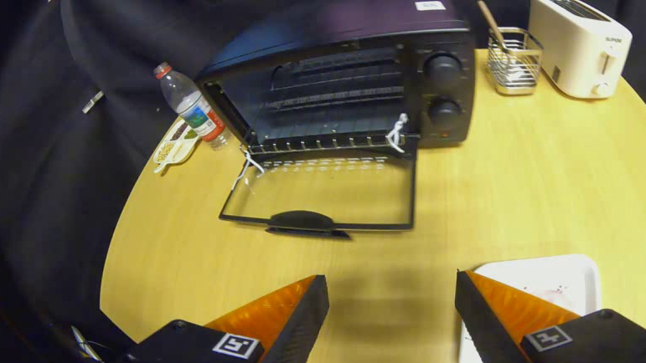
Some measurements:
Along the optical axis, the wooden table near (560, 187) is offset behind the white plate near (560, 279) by 6.0 cm.
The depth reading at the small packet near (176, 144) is 60.6 cm.
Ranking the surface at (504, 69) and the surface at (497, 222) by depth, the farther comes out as the surface at (504, 69).
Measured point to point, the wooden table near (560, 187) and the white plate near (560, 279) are 14.1 cm apart.
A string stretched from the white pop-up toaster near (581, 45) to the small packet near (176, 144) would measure 82.7 cm.
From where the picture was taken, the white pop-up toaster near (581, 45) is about 20.3 cm away.
